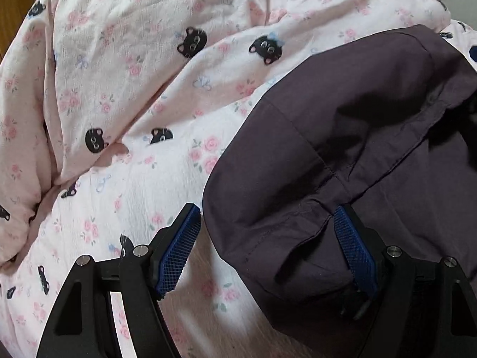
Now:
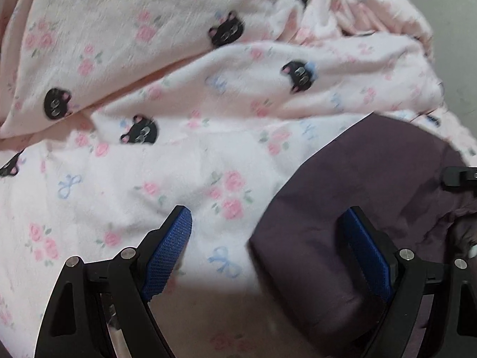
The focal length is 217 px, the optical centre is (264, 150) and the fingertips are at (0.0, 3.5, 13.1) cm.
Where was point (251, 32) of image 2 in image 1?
[215, 34]
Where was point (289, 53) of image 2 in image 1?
[251, 35]
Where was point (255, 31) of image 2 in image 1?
[218, 32]
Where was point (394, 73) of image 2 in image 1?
[371, 7]
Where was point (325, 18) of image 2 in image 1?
out of view
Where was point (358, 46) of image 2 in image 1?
out of view
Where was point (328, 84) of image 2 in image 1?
[300, 44]
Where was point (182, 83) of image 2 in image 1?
[175, 93]
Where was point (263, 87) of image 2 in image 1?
[239, 71]
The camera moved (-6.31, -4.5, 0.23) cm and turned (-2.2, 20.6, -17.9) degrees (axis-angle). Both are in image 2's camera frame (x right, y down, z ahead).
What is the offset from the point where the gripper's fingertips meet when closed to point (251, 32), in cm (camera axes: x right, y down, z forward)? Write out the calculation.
In image 1: (215, 34)
Lens distortion: significant, but it mostly cancels in the depth
Without the rotation = (215, 34) rotated by (2.2, -20.6, 17.9) degrees = (170, -17)
Disparity in x = 170 - 251 = -81 px
Pixels from centre = 170 - 264 = -94 px
Depth = (focal length · move right - pixels from centre · move ahead) / disparity = (217 · (-6.31) - (-94) · 0.23) / (-81) = (-1369.27 - (-21.62)) / (-81) = -1347.65 / (-81) = 16.6 cm
Right of the camera ≈ -1.1 cm
Down from the camera ≈ -10.1 cm
Offset = (right, down, depth) - fingertips = (-1.1, -10.1, 16.6) - (0.0, 3.5, 13.1) = (-1.1, -13.6, 3.5) cm
Would the fingertips close on that exact spot? no
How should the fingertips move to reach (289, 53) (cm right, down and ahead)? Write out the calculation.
In image 1: (251, 35)
Lens distortion: significant, but it mostly cancels in the depth
Without the rotation = (251, 35) rotated by (2.2, -20.6, 17.9) degrees = (210, 6)
Disparity in x = 210 - 289 = -79 px
Pixels from centre = 210 - 264 = -54 px
Depth = (focal length · move right - pixels from centre · move ahead) / disparity = (217 · (-6.31) - (-54) · 0.23) / (-79) = (-1369.27 - (-12.42)) / (-79) = -1356.85 / (-79) = 17.2 cm
Right of the camera ≈ 2.1 cm
Down from the camera ≈ -8.4 cm
Offset = (right, down, depth) - fingertips = (2.1, -8.4, 17.2) - (0.0, 3.5, 13.1) = (2.1, -11.9, 4.1) cm
Would the fingertips close on that exact spot? no
